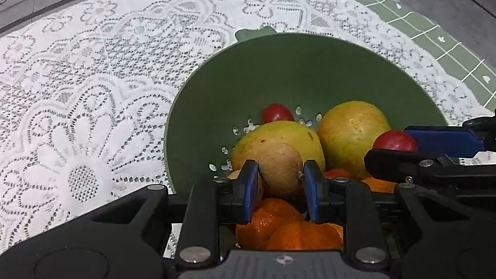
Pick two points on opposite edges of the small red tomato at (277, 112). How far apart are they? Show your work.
Real size ≈ 2.6 cm
Edge pixels: (261, 114), (290, 111)
Apparent size = sqrt((290 - 261)^2 + (114 - 111)^2) = 29 px
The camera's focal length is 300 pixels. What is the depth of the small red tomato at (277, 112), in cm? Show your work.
Distance = focal length * real size / apparent size = 300 * 2.6 / 29 = 26.9 cm
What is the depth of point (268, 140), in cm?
20.0
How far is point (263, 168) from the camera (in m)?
0.155
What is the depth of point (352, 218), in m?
0.077
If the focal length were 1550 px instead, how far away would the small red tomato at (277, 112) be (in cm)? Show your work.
Distance = focal length * real size / apparent size = 1550 * 2.6 / 29 = 139.0 cm
